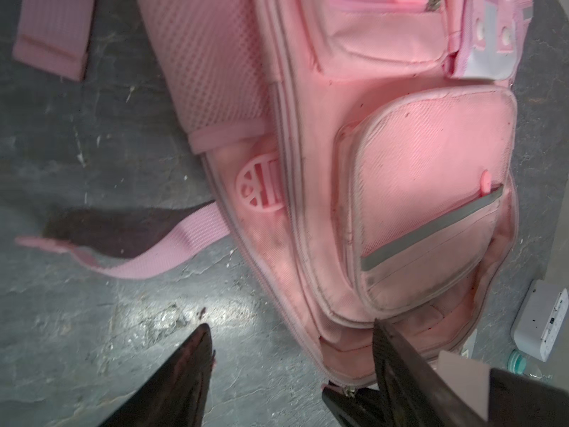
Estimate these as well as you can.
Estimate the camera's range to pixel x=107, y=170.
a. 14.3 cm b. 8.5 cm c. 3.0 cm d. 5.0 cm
a
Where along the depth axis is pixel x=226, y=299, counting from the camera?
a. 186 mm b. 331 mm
a
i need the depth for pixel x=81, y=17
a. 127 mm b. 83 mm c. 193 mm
a
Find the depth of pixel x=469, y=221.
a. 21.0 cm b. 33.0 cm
a
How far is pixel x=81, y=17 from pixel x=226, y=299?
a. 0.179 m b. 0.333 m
a
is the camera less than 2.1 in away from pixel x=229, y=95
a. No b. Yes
a
